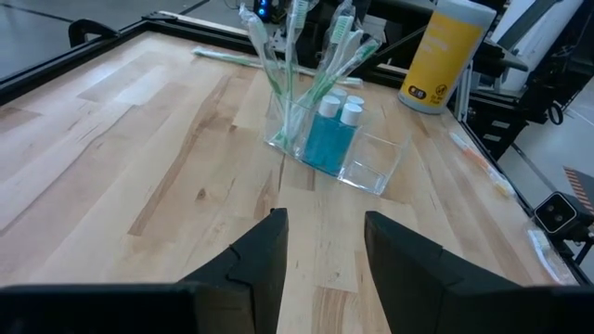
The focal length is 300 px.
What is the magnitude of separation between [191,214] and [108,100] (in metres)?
0.201

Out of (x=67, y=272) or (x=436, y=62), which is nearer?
(x=67, y=272)

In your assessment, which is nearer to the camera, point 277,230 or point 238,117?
point 277,230

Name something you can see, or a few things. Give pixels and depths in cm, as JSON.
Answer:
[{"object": "tubes", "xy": [329, 139], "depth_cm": 33.8}]

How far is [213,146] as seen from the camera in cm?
33.9

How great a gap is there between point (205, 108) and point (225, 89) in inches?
2.13

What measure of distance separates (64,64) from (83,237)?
1.028 ft

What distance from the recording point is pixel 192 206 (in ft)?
0.909

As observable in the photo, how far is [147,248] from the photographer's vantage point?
24.0cm

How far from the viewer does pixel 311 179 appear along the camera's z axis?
1.093ft

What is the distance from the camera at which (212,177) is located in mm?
305

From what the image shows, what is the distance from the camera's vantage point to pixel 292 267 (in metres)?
0.254

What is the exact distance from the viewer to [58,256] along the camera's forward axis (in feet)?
0.726

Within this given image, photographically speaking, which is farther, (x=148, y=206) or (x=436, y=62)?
(x=436, y=62)

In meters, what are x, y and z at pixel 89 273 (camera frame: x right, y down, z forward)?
(-0.154, 0.076, 0.218)

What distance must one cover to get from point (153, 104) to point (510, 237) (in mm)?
446

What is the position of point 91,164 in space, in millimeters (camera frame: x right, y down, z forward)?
(-200, -5, 286)

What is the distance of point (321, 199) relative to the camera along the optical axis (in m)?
0.316
